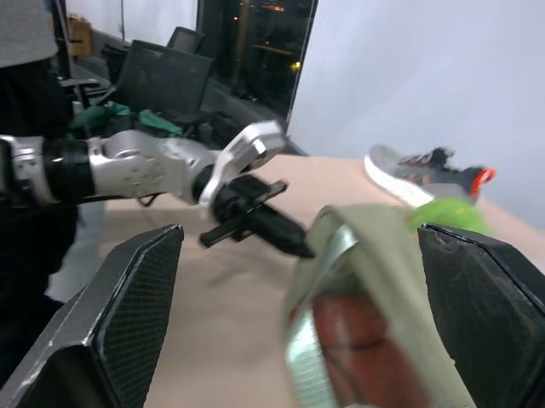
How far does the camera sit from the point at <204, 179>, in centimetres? 35 cm
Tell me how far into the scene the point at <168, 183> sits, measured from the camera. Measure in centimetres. 35 cm
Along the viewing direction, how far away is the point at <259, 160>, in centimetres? 32 cm
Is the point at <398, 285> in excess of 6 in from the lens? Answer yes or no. yes
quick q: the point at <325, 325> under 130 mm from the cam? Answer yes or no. no
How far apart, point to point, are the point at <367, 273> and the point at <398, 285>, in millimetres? 28 mm
